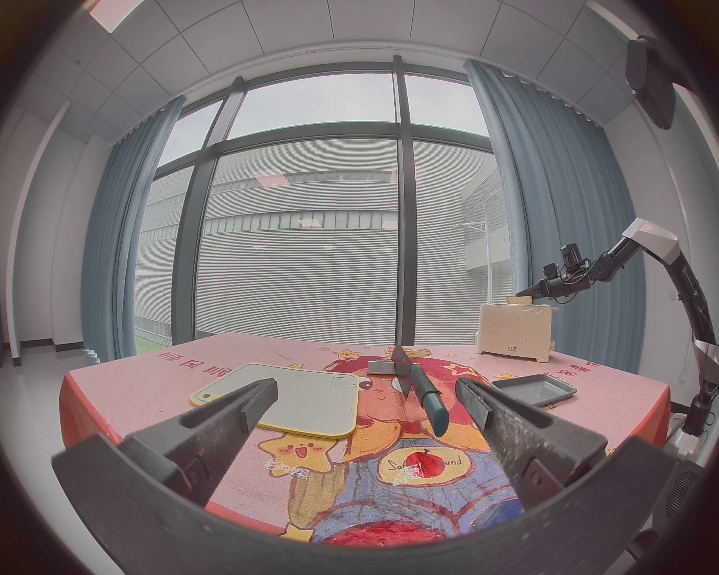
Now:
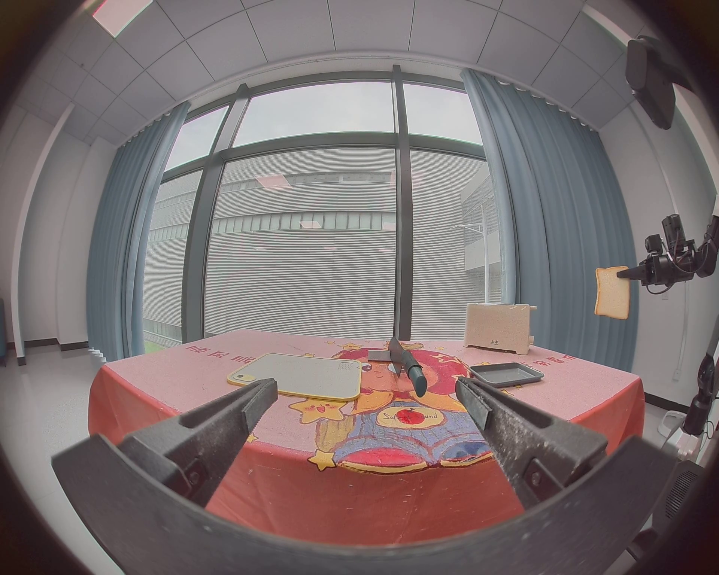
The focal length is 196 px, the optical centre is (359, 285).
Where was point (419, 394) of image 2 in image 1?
[438, 432]
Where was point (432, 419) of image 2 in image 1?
[455, 467]
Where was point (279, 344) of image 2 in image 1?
[265, 352]
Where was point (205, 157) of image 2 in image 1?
[197, 151]
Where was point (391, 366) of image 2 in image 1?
[396, 382]
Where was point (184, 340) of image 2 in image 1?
[173, 342]
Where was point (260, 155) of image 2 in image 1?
[255, 148]
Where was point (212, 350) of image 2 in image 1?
[186, 358]
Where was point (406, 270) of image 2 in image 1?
[409, 269]
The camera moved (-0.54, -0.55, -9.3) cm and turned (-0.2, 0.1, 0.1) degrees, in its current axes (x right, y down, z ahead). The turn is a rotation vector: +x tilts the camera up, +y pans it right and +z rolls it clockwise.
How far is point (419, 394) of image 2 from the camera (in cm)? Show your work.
Same point in image 1: (438, 432)
Lens distortion: too large to triangulate
Depth ≈ 26.6 cm
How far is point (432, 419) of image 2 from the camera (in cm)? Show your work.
Same point in image 1: (455, 467)
Lens distortion: too large to triangulate
Depth ≈ 23.7 cm
